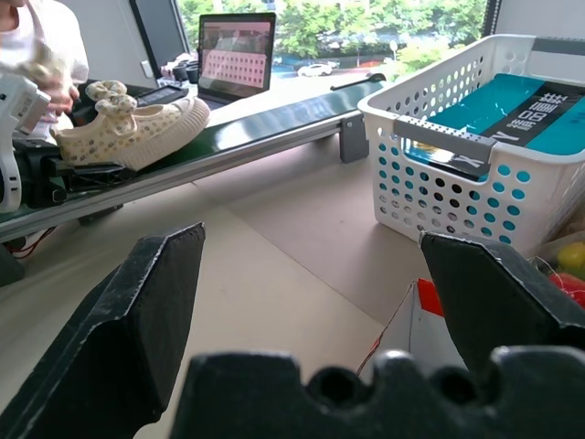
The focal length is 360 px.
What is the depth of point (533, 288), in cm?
6.3
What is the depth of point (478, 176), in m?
0.275
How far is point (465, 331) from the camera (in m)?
0.080
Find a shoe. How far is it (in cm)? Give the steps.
Pixel: (129, 133)
Edges: (126, 167), (133, 97)
Size in the image = √((133 − 126)² + (167 − 97)²) = 70 px
Physical size ≈ 6.7 cm
Distance = focal length × physical size ÷ size in the image = 360 × 6.7 ÷ 70 = 34.5 cm
